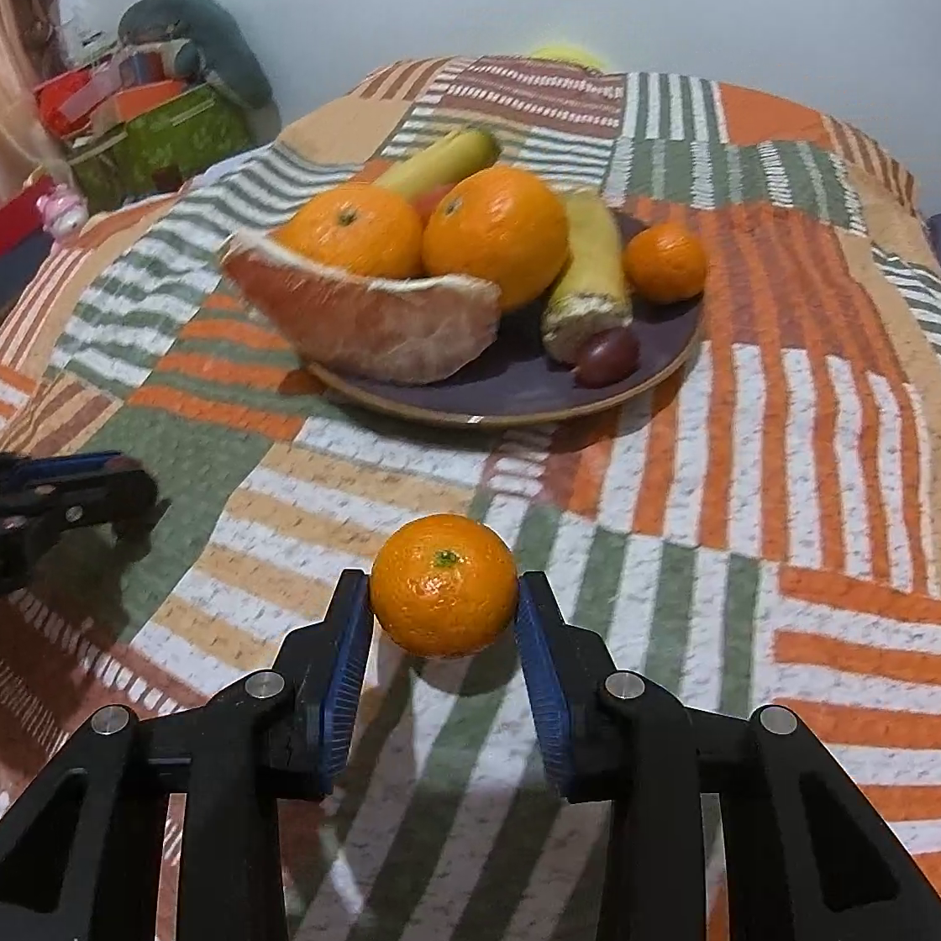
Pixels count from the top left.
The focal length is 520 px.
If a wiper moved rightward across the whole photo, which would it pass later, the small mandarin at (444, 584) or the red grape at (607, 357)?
the red grape

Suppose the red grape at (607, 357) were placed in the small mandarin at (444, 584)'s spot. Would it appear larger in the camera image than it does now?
yes

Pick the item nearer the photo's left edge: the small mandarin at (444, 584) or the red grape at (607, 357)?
the small mandarin

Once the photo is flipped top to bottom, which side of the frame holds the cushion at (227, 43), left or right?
left

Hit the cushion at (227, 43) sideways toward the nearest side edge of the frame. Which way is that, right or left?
left

